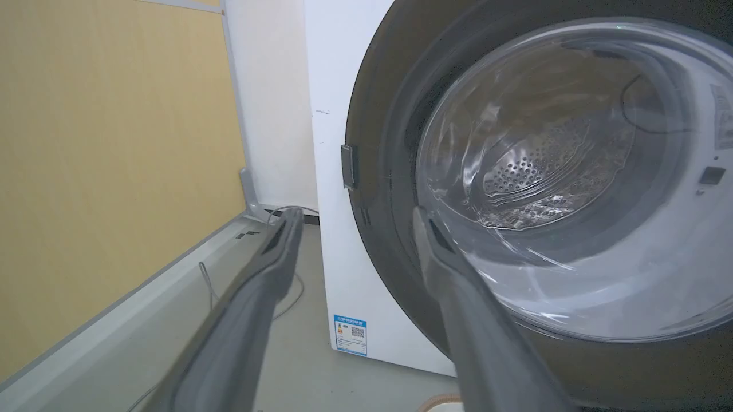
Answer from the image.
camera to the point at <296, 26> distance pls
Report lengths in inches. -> 31.9 inches.
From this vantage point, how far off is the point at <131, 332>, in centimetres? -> 70.1 centimetres.
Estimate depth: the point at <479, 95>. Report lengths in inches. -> 13.5 inches.
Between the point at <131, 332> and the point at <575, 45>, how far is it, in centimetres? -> 105.9 centimetres.
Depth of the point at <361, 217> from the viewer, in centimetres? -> 39.7 centimetres.
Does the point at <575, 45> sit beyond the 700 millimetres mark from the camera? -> No.
